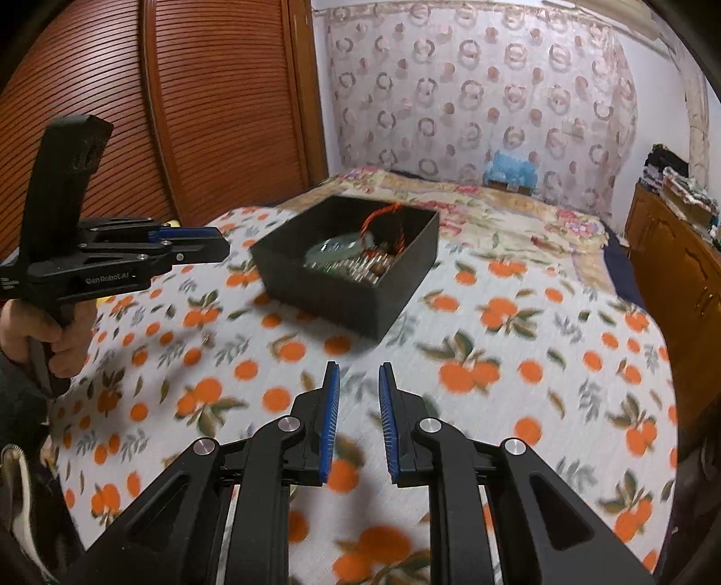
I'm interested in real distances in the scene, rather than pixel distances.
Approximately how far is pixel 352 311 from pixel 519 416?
13.8cm

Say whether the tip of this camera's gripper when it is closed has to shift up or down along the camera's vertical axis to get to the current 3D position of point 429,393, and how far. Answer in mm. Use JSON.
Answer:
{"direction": "down", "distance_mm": 23}

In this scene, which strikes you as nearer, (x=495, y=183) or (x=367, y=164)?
(x=495, y=183)

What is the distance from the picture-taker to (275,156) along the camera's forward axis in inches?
43.35

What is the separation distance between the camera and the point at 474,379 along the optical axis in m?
0.175

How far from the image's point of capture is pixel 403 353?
0.200 meters

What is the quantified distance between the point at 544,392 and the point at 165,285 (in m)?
0.425

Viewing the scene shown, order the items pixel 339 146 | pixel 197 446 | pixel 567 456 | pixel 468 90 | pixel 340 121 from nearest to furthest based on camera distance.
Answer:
1. pixel 197 446
2. pixel 567 456
3. pixel 468 90
4. pixel 340 121
5. pixel 339 146

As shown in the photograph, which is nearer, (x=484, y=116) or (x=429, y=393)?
(x=429, y=393)

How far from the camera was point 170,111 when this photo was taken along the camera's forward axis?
23.08 inches

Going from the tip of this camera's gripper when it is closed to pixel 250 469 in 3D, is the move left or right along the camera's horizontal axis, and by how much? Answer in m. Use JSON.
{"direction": "left", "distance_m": 0.028}

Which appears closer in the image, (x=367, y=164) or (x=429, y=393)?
(x=429, y=393)

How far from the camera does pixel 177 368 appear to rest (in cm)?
20.3

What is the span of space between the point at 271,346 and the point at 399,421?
15.9 cm

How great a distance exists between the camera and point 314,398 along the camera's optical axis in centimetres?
9.6

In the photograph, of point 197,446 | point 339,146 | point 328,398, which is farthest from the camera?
point 339,146

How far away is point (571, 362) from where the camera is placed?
0.169 m

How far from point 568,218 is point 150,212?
5.534ft

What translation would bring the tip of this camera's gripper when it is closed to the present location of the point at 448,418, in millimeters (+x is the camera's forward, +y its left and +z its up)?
(28, -55, -36)

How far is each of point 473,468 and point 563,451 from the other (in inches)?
5.14

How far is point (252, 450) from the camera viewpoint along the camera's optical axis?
2.52 inches

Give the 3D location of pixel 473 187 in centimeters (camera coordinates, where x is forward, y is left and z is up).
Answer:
(120.1, -56.3, 57.0)

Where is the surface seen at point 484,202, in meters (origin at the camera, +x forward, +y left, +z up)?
(1.097, -0.563, 0.452)

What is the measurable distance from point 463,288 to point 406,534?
0.207 meters

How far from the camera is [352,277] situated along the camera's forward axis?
235 mm

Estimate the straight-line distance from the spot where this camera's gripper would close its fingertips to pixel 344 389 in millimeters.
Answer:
58

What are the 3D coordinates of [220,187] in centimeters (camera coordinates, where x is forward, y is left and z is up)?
(91.0, 53.4, 44.7)
